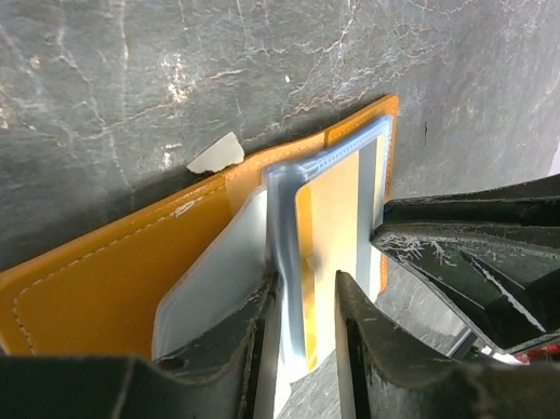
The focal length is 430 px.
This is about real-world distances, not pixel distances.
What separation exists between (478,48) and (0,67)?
0.793 feet

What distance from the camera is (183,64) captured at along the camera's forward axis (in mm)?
102

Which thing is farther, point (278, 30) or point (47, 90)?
point (278, 30)

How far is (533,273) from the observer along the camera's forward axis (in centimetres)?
16.3

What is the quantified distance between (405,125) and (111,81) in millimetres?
144

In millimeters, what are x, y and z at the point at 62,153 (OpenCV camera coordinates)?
(-43, -11, 88)

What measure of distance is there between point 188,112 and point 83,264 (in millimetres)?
43

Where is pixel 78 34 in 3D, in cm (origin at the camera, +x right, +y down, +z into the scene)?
(-3.8, -3.3, 8.4)

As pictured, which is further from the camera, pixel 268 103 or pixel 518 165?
pixel 518 165

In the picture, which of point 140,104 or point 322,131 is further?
point 322,131

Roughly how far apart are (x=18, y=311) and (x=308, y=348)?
0.107m

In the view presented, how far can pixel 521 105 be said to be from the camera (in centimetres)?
36.0

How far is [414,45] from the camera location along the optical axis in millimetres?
183

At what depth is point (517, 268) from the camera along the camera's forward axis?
16.4 cm

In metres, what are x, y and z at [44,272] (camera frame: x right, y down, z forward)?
(-0.047, 0.013, 0.087)

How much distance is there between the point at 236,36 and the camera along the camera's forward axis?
0.111 meters

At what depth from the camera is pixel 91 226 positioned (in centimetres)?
9.6

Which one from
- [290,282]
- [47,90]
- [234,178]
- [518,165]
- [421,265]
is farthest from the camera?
[518,165]

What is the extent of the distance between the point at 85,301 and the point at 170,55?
58mm

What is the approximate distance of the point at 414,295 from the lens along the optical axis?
0.946ft

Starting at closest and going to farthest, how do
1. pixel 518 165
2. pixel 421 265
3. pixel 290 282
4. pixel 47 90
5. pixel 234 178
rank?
pixel 47 90 → pixel 234 178 → pixel 290 282 → pixel 421 265 → pixel 518 165

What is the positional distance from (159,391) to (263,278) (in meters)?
0.099

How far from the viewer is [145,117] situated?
0.099 meters
